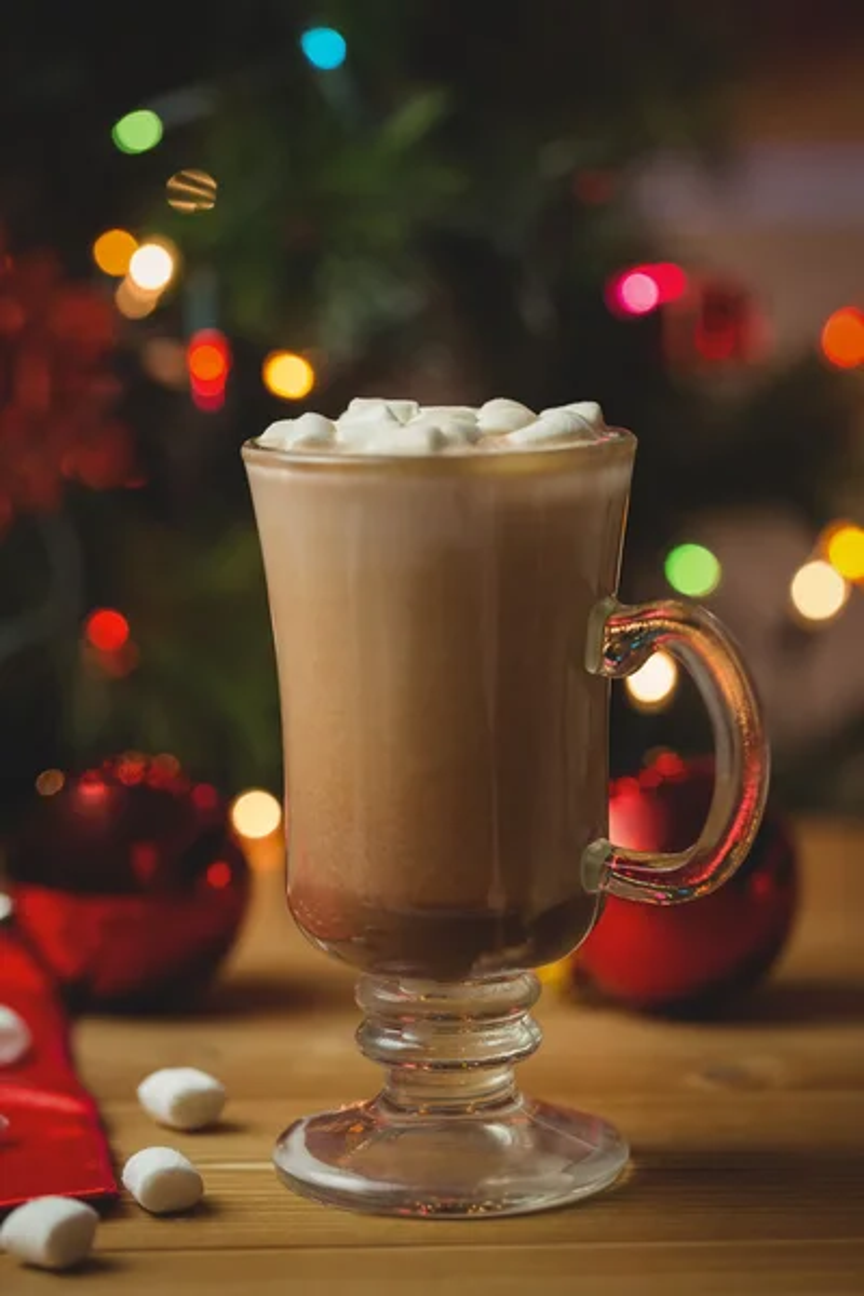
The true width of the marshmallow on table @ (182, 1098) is 0.5 in.
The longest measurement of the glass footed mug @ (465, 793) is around 5.8 in.
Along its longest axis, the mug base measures 2.7 in.
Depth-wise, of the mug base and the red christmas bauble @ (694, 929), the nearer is the mug base.
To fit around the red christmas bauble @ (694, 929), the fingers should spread 2.3 in.
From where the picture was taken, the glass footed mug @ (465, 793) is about 24.7 in away.
